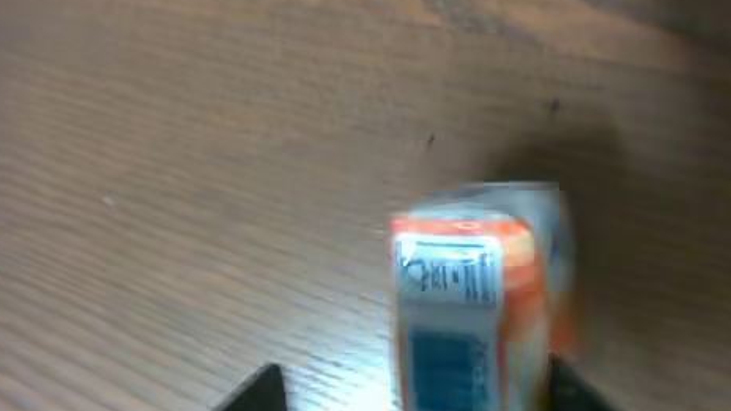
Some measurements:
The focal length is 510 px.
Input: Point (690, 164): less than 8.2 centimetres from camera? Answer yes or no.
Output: No
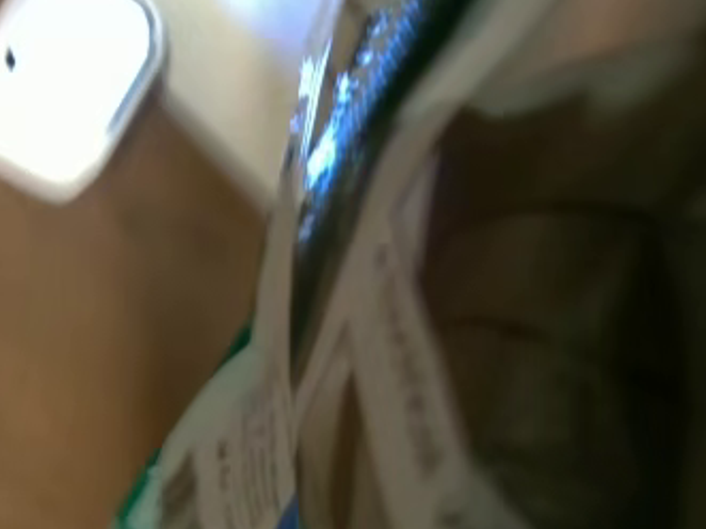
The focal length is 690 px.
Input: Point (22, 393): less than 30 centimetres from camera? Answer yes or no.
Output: No
